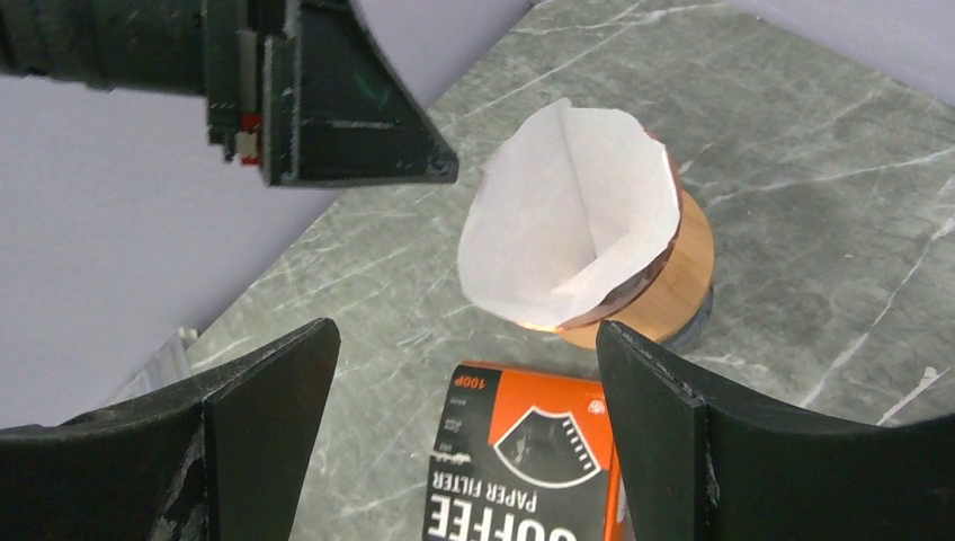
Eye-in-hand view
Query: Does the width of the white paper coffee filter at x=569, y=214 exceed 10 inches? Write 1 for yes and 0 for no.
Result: 0
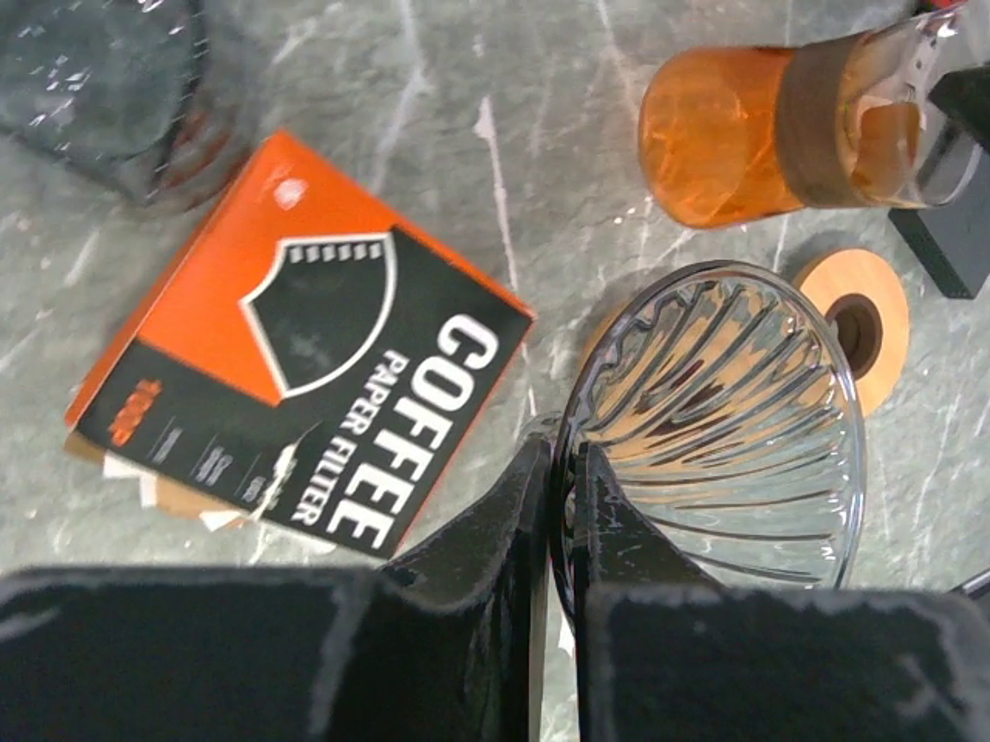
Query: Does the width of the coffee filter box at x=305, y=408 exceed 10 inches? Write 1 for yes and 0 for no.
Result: 0
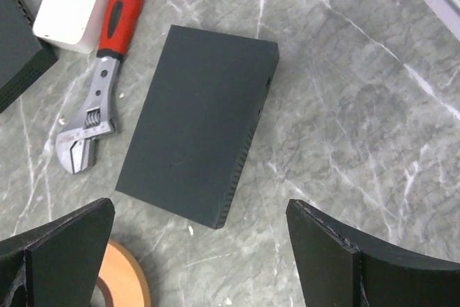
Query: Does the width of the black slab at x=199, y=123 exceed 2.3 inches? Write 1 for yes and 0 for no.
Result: 1
